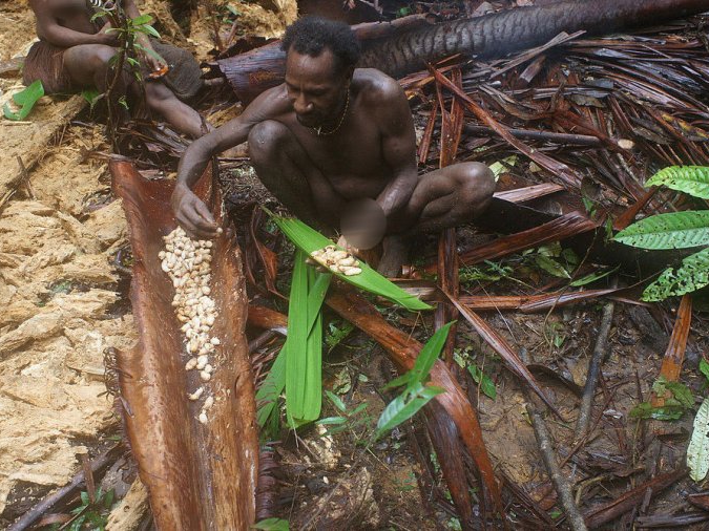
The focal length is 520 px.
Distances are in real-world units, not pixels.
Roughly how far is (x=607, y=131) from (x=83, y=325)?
10.6 ft

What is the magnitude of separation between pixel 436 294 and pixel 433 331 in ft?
0.58

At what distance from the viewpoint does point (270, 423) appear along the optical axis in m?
2.15

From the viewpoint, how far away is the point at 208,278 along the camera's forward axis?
8.24 ft

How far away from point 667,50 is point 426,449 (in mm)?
3414

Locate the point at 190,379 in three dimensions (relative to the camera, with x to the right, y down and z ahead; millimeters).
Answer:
(-704, 489, 2212)

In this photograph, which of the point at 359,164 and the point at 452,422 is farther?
the point at 359,164

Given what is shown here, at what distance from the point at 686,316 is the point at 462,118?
66.9 inches

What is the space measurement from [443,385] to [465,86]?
97.1 inches

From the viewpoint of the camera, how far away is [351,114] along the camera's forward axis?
2.39 metres

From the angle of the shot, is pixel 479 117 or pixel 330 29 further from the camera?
pixel 479 117

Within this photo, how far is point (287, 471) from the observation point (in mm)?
2054

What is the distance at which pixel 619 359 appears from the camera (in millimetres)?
2455

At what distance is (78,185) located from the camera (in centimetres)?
312

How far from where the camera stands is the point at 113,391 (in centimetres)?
185

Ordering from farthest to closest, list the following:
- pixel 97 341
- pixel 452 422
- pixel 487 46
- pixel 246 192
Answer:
pixel 487 46
pixel 246 192
pixel 97 341
pixel 452 422

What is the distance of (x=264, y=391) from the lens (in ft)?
7.23

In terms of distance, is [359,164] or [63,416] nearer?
[63,416]

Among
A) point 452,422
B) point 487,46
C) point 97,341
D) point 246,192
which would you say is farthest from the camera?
point 487,46

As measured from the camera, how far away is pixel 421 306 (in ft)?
7.43

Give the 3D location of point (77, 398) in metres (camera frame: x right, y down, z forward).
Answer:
(-1.19, 0.57, 2.20)

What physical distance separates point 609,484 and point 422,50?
9.79ft

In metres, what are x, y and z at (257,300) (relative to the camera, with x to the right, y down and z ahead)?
(-0.50, 0.18, 2.66)
